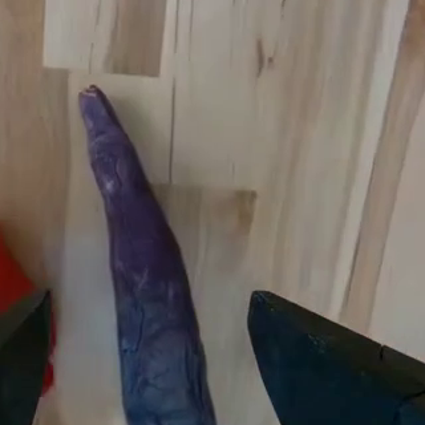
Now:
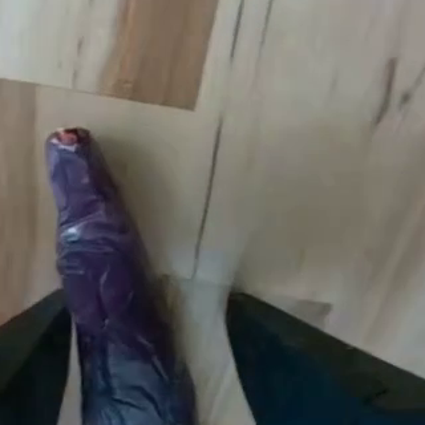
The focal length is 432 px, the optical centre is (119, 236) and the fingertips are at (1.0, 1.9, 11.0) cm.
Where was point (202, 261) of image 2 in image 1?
[173, 173]
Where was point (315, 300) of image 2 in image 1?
[245, 189]
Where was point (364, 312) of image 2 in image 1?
[277, 194]
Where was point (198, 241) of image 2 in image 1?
[170, 160]
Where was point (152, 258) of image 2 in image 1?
[145, 171]
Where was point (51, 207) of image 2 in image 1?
[81, 141]
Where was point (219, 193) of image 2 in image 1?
[178, 127]
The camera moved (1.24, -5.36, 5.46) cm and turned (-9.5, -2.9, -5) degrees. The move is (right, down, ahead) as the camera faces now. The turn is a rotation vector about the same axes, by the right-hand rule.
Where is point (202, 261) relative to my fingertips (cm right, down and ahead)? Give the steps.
Same point in image 1: (173, 173)
Lens distortion: small
Without the rotation = (173, 173) rotated by (9.5, 2.9, 5) degrees = (207, 103)
Disparity in y = 103 − 261 = -158 px
Pixels from centre = 103 − 236 = -133 px
Depth = (focal length × move down − pixels from centre × move ahead) ÷ disparity = (432 × (-5.36) − (-133) × 5.46) ÷ (-158) = (-2315.52 − (-726.18)) ÷ (-158) = -1589.34 ÷ (-158) = 10.1 cm
Right of the camera = (x − centre x) × depth ÷ focal length = (202 − 119) × 10.1 ÷ 432 = 1.9 cm
Down from the camera = (y − centre y) × depth ÷ focal length = (261 − 236) × 10.1 ÷ 432 = 0.6 cm
From the fingertips = (right, down, depth) − fingertips = (1.9, 0.6, 10.1) − (1.0, 1.9, 11.0) = (0.9, -1.3, -0.9) cm
Is that point where the fingertips would close? maybe
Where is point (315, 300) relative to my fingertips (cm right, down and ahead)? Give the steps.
Same point in image 1: (245, 189)
Lens distortion: small
Without the rotation = (245, 189) rotated by (9.5, 2.9, 5) degrees = (280, 126)
Disparity in y = 126 − 300 = -174 px
Pixels from centre = 126 − 236 = -110 px
Depth = (focal length × move down − pixels from centre × move ahead) ÷ disparity = (432 × (-5.36) − (-110) × 5.46) ÷ (-174) = (-2315.52 − (-600.6)) ÷ (-174) = -1714.92 ÷ (-174) = 9.9 cm
Right of the camera = (x − centre x) × depth ÷ focal length = (315 − 119) × 9.9 ÷ 432 = 4.5 cm
Down from the camera = (y − centre y) × depth ÷ focal length = (300 − 236) × 9.9 ÷ 432 = 1.5 cm
From the fingertips = (right, down, depth) − fingertips = (4.5, 1.5, 9.9) − (1.0, 1.9, 11.0) = (3.5, -0.4, -1.1) cm
Is that point where the fingertips would close? maybe
